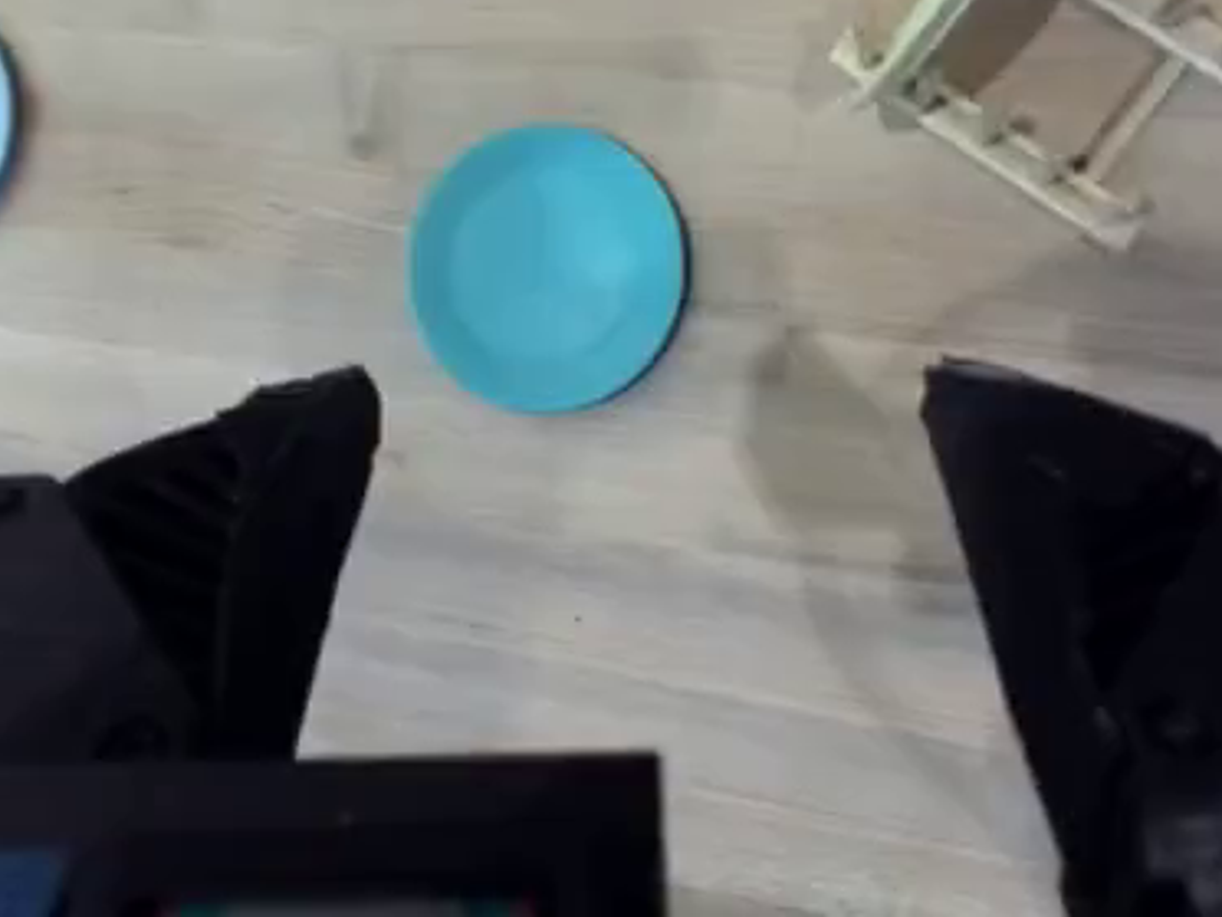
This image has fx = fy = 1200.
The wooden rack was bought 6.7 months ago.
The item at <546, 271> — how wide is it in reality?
Approximately 116 millimetres
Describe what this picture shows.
A black gripper with its jaws open is above a pale wood-grain surface that holds a round blue plate, with part of a wooden rack at the top right and the edge of another round object at the left.
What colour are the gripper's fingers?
Black
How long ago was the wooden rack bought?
The wooden rack was bought 6.7 months ago.
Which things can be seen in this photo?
A blue plate, part of another round blue-edged object, a pale wooden rack, and a black gripper are visible above a wood-grain surface.
